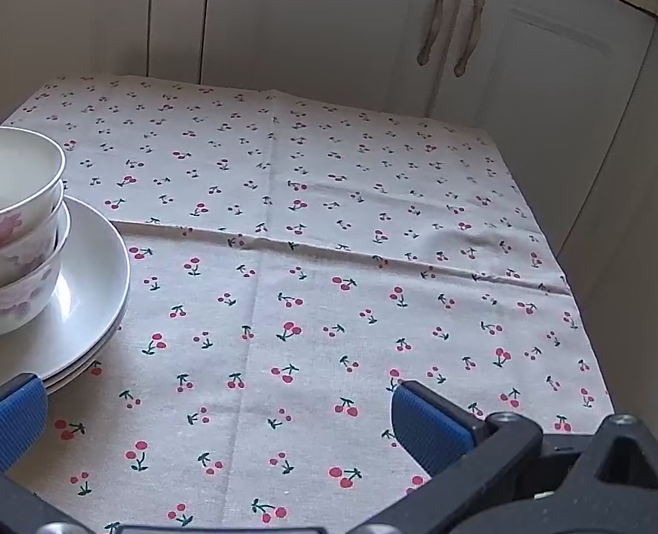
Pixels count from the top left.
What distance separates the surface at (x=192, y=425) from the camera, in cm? 28.1
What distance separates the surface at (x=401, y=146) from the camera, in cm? 59.4
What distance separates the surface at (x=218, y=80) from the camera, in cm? 82.5
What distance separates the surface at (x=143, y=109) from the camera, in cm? 55.4
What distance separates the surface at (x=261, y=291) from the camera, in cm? 37.5
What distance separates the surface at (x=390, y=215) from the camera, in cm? 48.2
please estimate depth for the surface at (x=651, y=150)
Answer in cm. 80.5
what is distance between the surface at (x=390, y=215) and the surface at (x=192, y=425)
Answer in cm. 27.4
